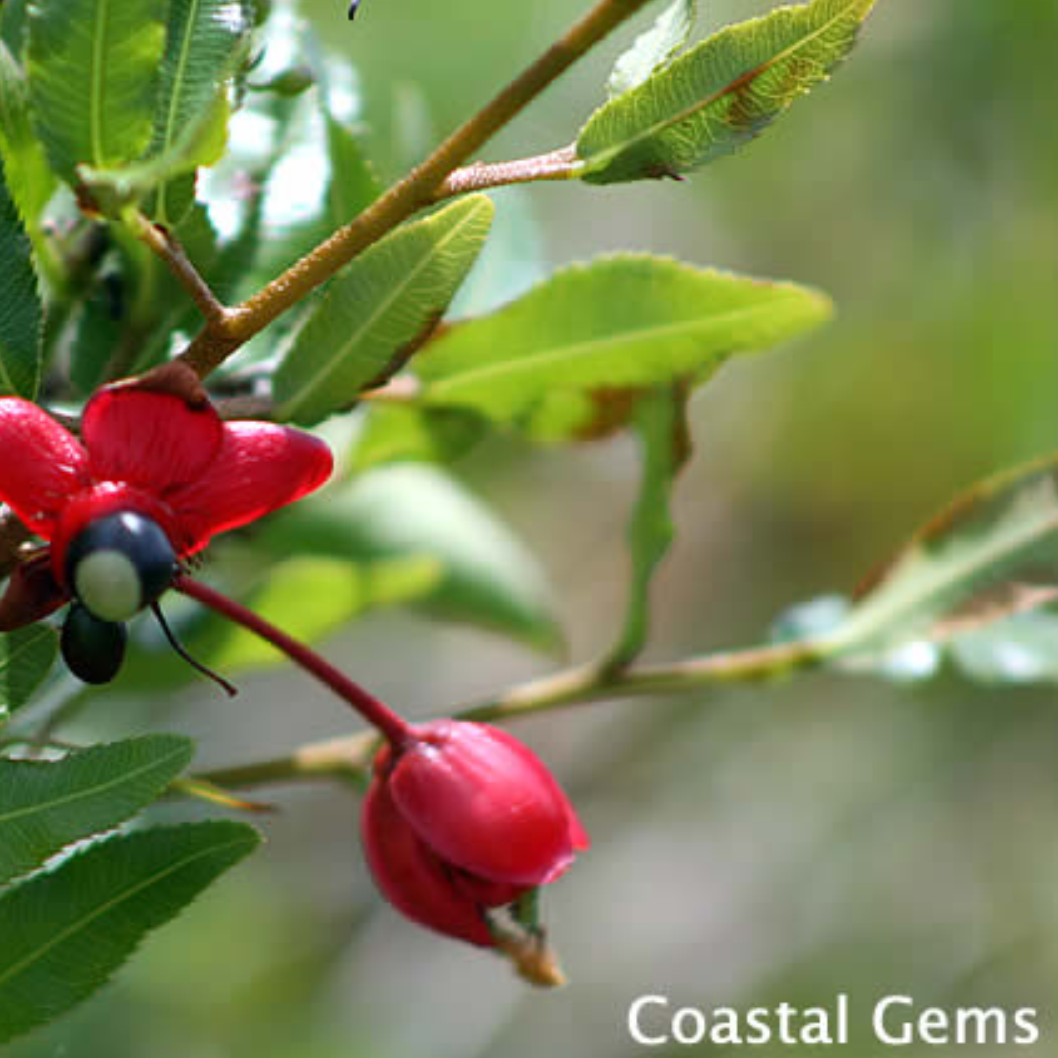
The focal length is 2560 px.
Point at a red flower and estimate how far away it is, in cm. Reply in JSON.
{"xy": [136, 470], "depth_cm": 17.4}
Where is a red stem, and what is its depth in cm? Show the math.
Location: (302, 658)
Endpoints: (181, 575), (407, 733)
Size in pixels = sqrt((407 - 181)^2 + (733 - 575)^2) = 276 px
Real size: about 2.1 cm
Distance from the camera = focal length * real size / size in pixels = 2560 * 2.1 / 276 = 19.5 cm
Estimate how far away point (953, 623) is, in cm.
24.7
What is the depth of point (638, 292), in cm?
21.4
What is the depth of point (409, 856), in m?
0.195
